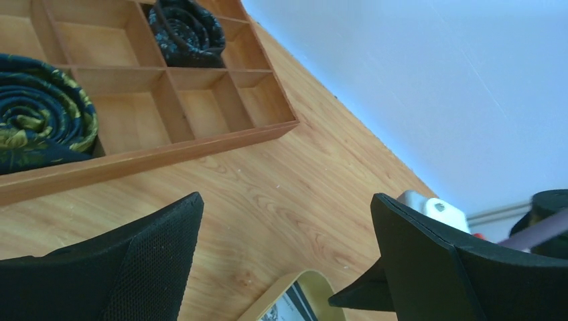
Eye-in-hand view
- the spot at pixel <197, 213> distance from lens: 14 centimetres
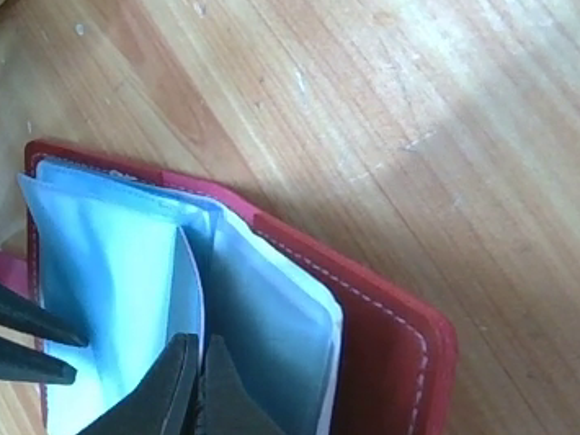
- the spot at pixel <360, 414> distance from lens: 15 centimetres
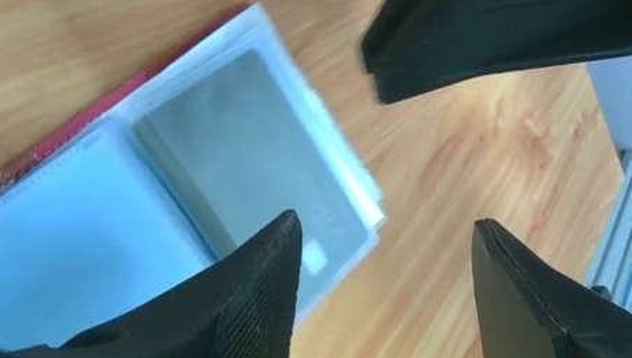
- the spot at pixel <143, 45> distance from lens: 21 centimetres
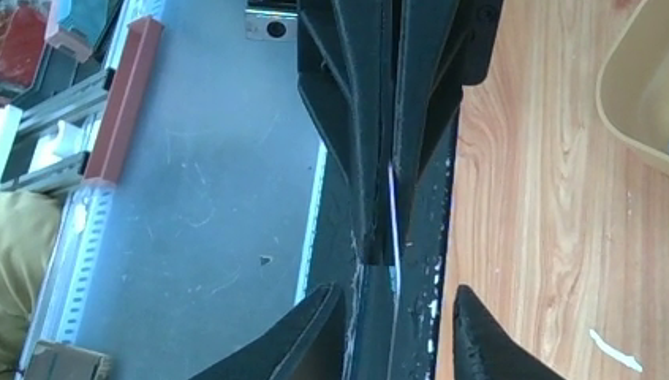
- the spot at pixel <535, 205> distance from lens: 38 centimetres
